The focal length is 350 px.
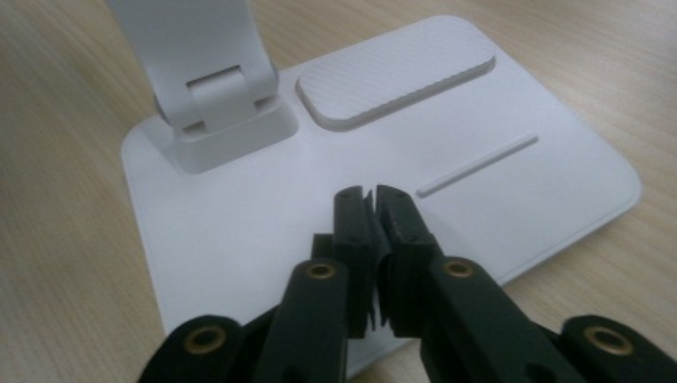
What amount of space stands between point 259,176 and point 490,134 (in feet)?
0.303

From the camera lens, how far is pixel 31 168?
155 mm

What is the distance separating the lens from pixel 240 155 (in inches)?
5.17

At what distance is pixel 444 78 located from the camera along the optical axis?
0.489ft

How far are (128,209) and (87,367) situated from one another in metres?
0.059

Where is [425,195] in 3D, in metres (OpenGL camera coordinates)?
(0.031, -0.002, -0.125)

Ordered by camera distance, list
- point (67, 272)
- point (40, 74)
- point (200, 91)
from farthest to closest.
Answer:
point (40, 74) > point (67, 272) > point (200, 91)

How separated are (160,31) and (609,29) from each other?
0.770 feet

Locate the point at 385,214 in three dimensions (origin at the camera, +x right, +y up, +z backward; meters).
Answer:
(0.012, -0.006, -0.085)

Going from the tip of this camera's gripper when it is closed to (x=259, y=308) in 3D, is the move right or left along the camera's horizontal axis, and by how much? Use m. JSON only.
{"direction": "left", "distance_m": 0.031}

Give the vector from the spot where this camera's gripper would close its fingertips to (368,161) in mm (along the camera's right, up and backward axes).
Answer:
(3, 18, -20)

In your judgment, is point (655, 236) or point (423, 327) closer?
point (423, 327)

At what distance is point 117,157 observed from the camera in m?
0.157

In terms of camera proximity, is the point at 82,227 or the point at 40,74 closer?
the point at 82,227

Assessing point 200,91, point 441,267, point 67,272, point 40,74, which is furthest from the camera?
point 40,74

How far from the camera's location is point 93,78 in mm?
186

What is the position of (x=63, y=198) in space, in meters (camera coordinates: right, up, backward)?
(-0.116, -0.003, -0.146)

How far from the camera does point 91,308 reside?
0.397 ft

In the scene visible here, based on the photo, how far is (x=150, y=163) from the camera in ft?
0.435

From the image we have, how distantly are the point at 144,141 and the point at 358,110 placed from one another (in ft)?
0.299

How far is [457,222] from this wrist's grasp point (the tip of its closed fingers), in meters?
0.033

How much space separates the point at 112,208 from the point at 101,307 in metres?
0.041

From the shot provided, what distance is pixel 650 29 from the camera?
0.197 m

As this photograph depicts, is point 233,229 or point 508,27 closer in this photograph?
point 233,229

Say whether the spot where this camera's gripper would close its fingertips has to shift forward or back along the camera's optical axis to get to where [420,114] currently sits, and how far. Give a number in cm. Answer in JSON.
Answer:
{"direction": "forward", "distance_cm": 3.2}

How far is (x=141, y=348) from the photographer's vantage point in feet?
0.373

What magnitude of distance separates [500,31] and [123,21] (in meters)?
0.192
